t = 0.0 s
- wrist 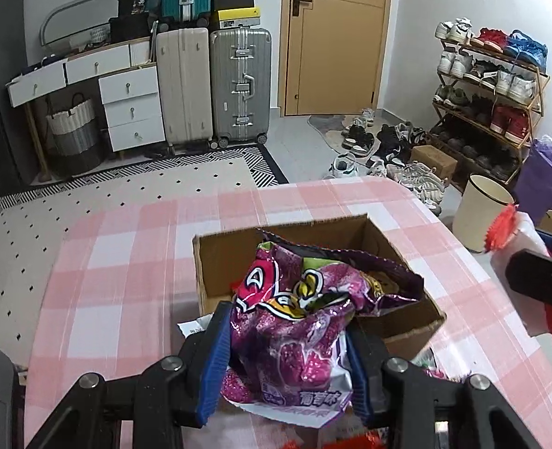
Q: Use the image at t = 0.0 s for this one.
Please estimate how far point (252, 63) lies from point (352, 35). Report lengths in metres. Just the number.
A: 1.21
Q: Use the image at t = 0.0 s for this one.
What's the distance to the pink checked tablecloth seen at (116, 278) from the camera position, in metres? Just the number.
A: 0.42
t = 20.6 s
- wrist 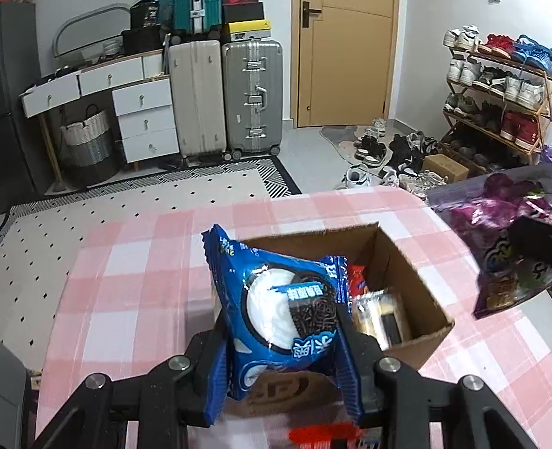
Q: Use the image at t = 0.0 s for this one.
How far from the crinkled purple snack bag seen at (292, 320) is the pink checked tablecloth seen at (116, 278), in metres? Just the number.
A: 0.42
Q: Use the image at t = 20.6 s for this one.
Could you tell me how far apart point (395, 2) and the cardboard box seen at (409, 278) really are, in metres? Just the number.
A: 2.92
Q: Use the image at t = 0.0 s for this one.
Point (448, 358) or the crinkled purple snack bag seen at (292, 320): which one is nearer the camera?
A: crinkled purple snack bag seen at (292, 320)
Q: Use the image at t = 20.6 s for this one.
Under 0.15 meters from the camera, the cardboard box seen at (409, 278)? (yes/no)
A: no
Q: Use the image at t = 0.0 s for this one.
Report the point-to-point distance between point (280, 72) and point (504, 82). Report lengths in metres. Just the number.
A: 1.80
